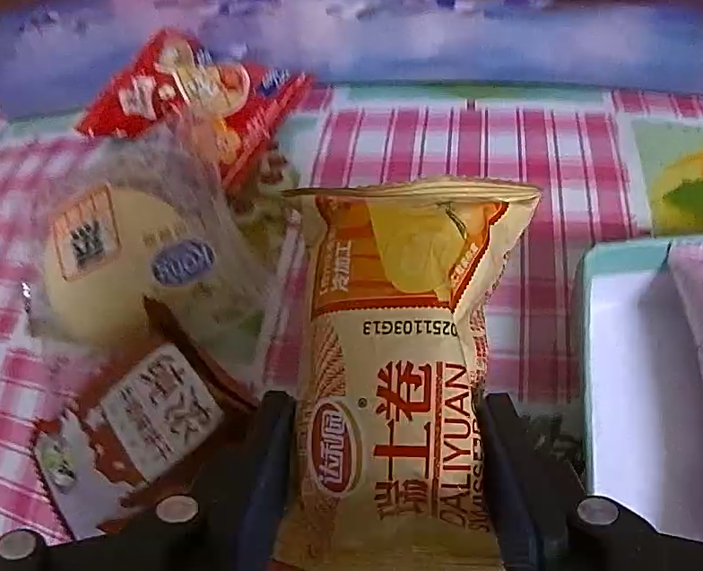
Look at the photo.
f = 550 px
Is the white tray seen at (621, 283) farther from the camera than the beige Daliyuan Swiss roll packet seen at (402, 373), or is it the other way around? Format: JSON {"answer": "white tray"}
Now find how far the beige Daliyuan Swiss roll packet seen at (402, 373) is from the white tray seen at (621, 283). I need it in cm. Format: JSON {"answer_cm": 8}
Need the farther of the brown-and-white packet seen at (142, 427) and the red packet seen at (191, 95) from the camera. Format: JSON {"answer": "red packet"}
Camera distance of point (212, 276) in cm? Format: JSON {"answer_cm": 16}
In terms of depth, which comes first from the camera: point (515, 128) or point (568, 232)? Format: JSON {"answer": "point (568, 232)"}
